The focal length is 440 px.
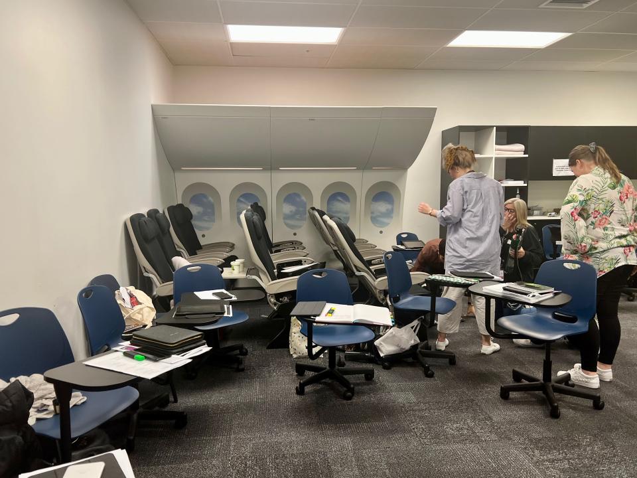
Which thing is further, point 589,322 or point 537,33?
point 537,33

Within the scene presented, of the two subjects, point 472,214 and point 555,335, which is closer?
point 555,335

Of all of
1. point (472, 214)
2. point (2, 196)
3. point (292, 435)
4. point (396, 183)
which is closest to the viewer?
point (2, 196)

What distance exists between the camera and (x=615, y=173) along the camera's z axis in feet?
9.65

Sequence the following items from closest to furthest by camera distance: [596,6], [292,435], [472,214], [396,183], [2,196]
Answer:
[2,196] → [292,435] → [472,214] → [596,6] → [396,183]

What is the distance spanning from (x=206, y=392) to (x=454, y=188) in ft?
7.98

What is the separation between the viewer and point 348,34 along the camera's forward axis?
4.99 metres

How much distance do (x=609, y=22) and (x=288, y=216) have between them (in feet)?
14.1

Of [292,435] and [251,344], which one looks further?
[251,344]

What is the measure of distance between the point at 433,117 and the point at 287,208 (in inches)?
88.7

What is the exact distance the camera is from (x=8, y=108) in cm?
217

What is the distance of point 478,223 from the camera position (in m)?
3.47

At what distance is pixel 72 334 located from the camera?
9.44ft

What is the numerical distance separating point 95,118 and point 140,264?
1293mm

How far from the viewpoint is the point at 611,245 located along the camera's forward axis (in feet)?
9.57

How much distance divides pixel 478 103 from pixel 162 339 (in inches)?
249

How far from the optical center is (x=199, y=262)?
4.17 meters

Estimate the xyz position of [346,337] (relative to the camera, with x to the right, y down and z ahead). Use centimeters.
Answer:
(19, 66, 291)

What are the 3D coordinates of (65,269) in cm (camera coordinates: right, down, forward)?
(-158, 19, 273)

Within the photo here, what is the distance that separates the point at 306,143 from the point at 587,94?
4.79m

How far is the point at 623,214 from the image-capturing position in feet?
9.68

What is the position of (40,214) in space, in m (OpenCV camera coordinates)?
(-1.56, -0.14, 2.45)

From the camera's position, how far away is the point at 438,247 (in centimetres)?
438
